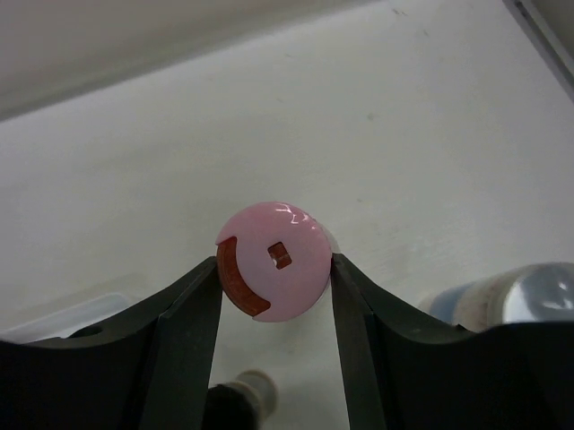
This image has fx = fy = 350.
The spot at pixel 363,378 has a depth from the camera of 80 mm.
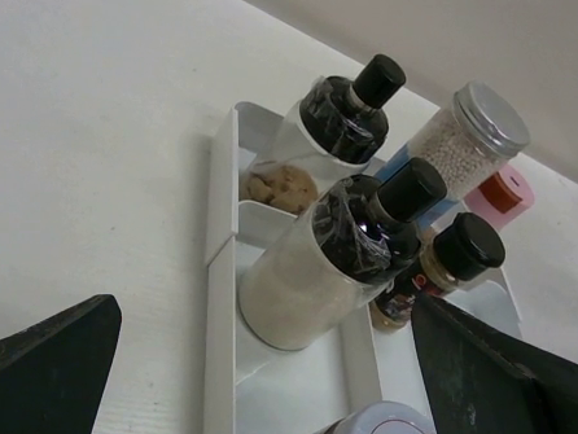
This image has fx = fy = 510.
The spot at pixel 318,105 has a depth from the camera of 318 mm.
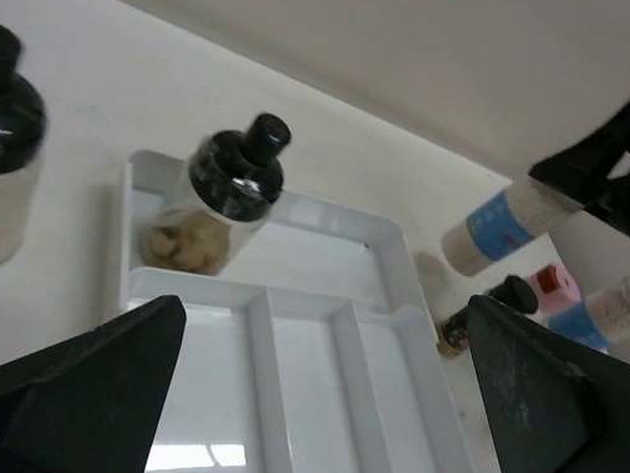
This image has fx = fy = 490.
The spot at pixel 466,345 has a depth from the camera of 472 mm.
